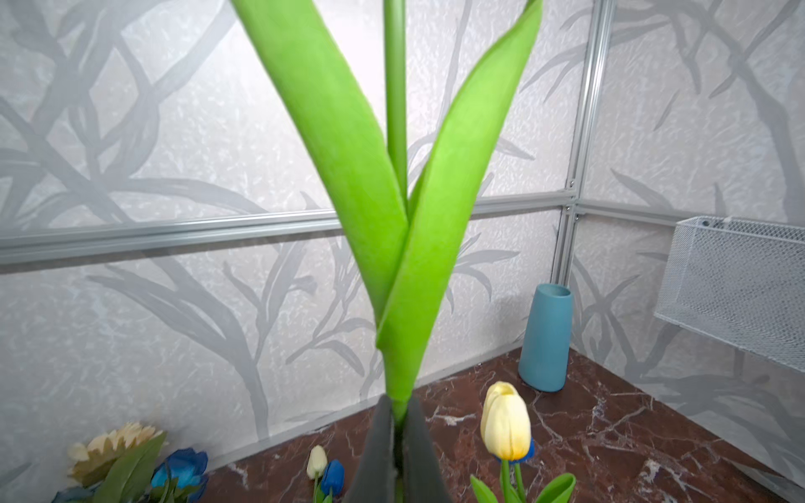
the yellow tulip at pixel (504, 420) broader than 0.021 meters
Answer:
Yes
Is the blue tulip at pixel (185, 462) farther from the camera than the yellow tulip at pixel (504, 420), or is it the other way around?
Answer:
Of the blue tulip at pixel (185, 462) and the yellow tulip at pixel (504, 420), the more distant from the viewpoint is the blue tulip.
